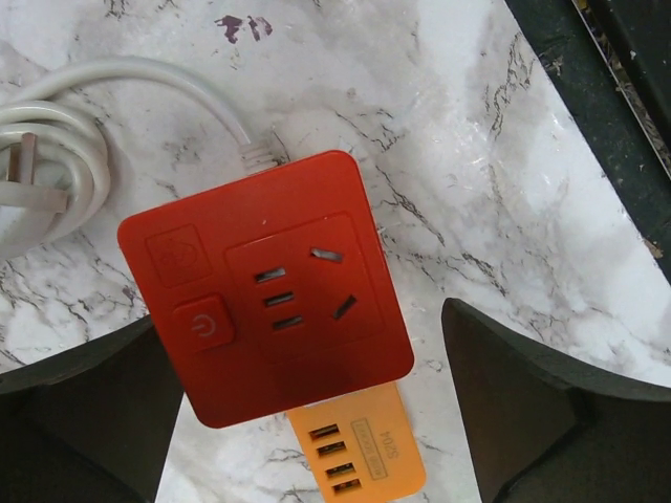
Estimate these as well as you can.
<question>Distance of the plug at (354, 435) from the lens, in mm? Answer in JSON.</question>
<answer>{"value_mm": 177}</answer>
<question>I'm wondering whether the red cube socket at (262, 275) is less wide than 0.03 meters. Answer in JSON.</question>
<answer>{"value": false}</answer>
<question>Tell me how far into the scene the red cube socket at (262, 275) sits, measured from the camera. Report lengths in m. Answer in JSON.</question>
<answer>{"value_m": 0.097}</answer>
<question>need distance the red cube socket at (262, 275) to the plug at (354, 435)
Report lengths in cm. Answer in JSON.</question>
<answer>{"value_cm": 11.1}</answer>
